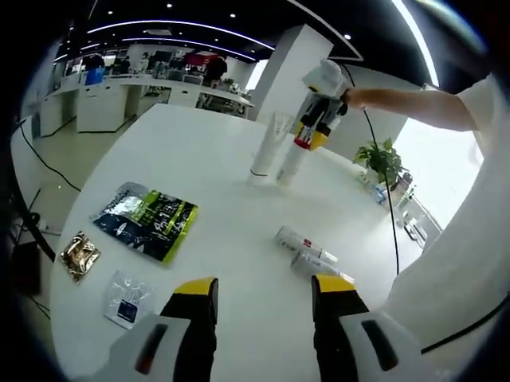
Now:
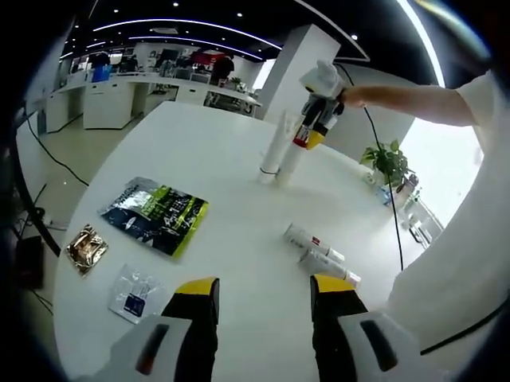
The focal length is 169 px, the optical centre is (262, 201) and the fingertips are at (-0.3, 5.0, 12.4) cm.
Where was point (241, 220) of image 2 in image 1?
[232, 224]
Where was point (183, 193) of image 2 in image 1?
[173, 198]
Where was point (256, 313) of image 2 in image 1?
[249, 316]
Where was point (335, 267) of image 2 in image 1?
[328, 269]
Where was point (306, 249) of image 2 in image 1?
[297, 252]
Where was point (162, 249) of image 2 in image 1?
[153, 255]
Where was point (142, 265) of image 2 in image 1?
[133, 271]
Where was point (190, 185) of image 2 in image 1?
[181, 187]
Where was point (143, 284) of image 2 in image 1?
[135, 290]
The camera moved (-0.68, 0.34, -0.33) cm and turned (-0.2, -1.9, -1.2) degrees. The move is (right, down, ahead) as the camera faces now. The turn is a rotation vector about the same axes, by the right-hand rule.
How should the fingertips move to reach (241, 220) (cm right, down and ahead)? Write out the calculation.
Same point in image 1: (232, 224)
Lens distortion: small
With the camera's turn undone = (232, 224) rotated by (0.2, 1.9, 1.2) degrees = (237, 223)
Disparity in x = 237 − 241 = -4 px, too small to triangulate
Depth by eye ≈ 28.5 cm
Right of the camera = (x − centre x) × depth ÷ focal length = (241 − 262) × 28.5 ÷ 169 = -3.5 cm
Down from the camera = (y − centre y) × depth ÷ focal length = (220 − 201) × 28.5 ÷ 169 = 3.2 cm
From the fingertips = (right, down, depth) − fingertips = (-3.5, 3.2, 28.5) − (-0.3, 5.0, 12.4) = (-3.2, -1.8, 16.1) cm
Would closing now pinch that exact spot? no
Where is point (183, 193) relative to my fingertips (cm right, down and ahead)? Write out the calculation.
Same point in image 1: (173, 198)
Lens distortion: small
With the camera's turn undone = (173, 198) rotated by (0.2, 1.9, 1.2) degrees = (180, 196)
Disparity in x = 180 − 183 = -3 px, too small to triangulate
Depth by eye ≈ 26.6 cm
Right of the camera ≈ -13.5 cm
Down from the camera ≈ -1.4 cm
From the fingertips = (right, down, depth) − fingertips = (-13.5, -1.4, 26.6) − (-0.3, 5.0, 12.4) = (-13.2, -6.4, 14.2) cm
Would closing now pinch that exact spot? no
